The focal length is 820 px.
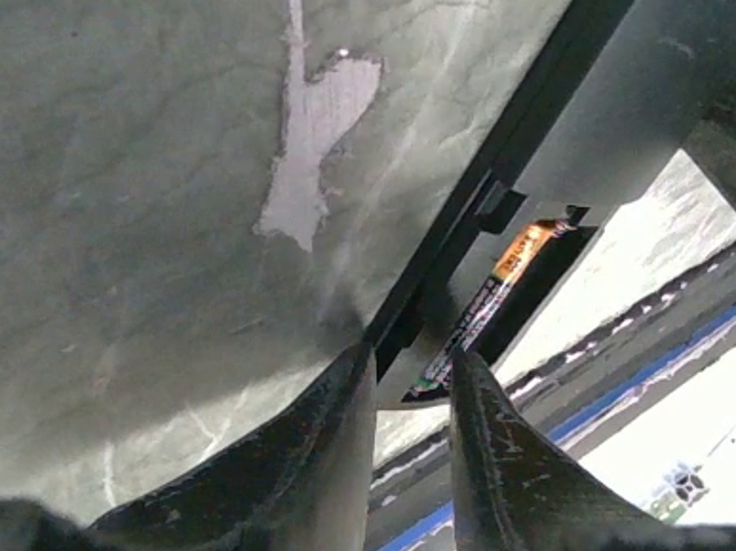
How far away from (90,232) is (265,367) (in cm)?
5.2

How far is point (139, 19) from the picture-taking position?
7.9 cm

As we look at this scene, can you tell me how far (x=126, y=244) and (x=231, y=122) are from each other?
2.0 cm

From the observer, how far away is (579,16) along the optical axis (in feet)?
0.378

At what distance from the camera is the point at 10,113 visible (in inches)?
3.11

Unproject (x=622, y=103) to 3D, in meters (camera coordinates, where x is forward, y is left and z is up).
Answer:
(0.126, -0.040, 0.027)

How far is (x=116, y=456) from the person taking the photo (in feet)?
0.442

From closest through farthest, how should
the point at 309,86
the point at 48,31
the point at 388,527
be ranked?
the point at 48,31 < the point at 309,86 < the point at 388,527

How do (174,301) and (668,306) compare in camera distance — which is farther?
(668,306)

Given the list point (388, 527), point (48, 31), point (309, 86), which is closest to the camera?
point (48, 31)

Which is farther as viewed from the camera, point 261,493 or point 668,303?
point 668,303

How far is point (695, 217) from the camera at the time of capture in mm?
217

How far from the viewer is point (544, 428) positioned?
286mm

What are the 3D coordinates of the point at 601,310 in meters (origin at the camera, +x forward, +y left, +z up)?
(0.227, -0.066, -0.010)

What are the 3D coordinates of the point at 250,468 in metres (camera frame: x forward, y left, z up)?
(0.090, 0.012, -0.021)

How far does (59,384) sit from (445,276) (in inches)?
2.51

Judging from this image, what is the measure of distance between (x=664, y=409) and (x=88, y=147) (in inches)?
14.28

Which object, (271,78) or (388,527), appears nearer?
(271,78)

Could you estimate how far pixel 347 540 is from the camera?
0.375 ft

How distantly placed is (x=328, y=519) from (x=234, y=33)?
5.4 centimetres

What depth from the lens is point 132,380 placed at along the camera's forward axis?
12.2 centimetres

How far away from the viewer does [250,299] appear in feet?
0.405

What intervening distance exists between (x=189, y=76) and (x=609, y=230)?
125 millimetres
